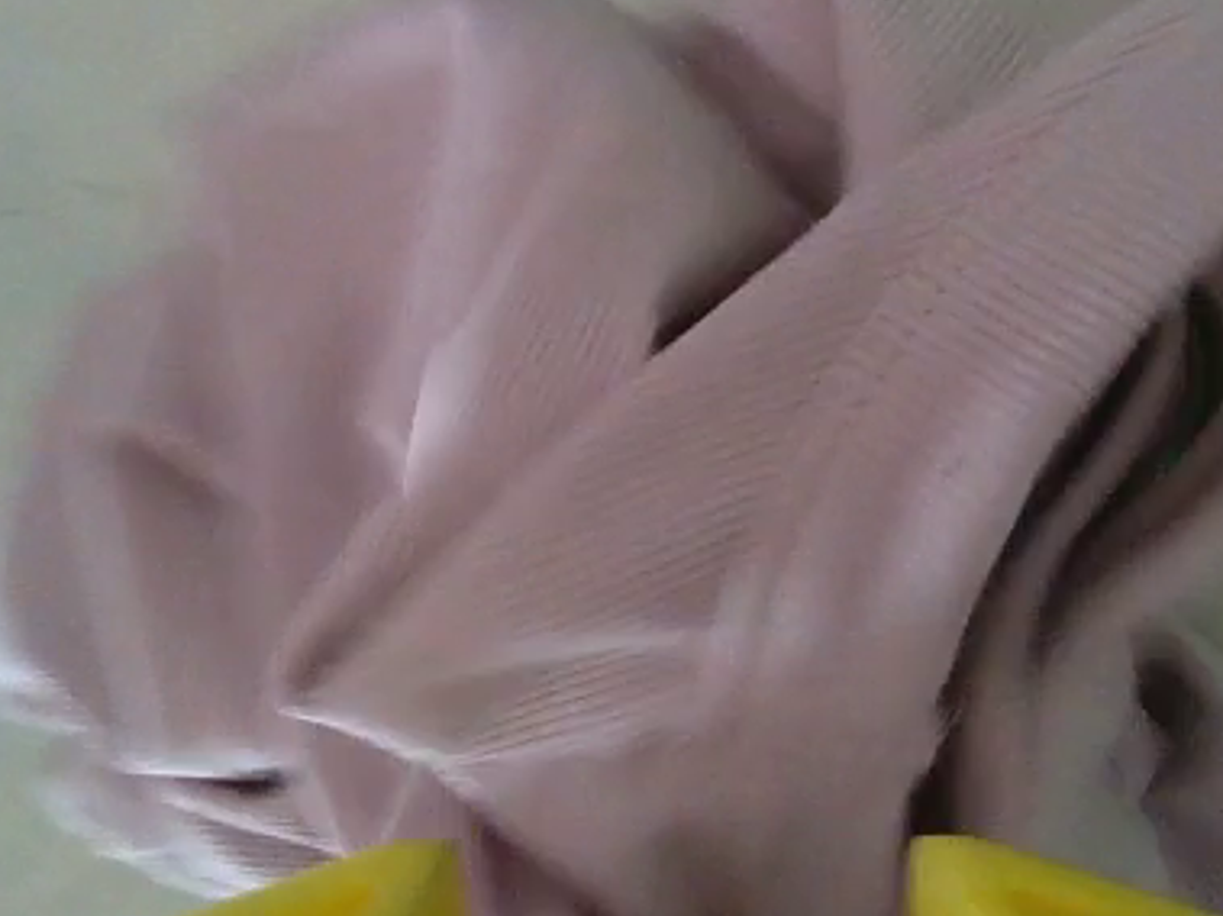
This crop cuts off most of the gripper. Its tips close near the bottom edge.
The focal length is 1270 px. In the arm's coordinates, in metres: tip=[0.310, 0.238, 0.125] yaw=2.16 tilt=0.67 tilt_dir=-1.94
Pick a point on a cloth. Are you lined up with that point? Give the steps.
Cloth: pixel (666, 459)
Spot straight below the gripper: (871, 782)
Gap right in the picture ≈ -0.019 m
Gap up in the picture ≈ 0.035 m
Picture right, in the arm's axes = (cos(yaw), sin(yaw)) = (cos(2.16), sin(2.16)) = (-0.556, 0.831)
Picture up, in the arm's axes = (-sin(yaw), cos(yaw)) = (-0.831, -0.556)
Move = gap right · picture right + gap up · picture up = -0.019 · (-0.556, 0.831) + 0.035 · (-0.831, -0.556) = (-0.019, -0.035) m
Goal = tip + move = (0.310, 0.238) + (-0.019, -0.035) = (0.291, 0.203) m
Distance to move = √((-0.019)² + (-0.035)²) = 0.040 m
Lined up (within 0.02 m)? 0.040 ≥ 0.02, so no
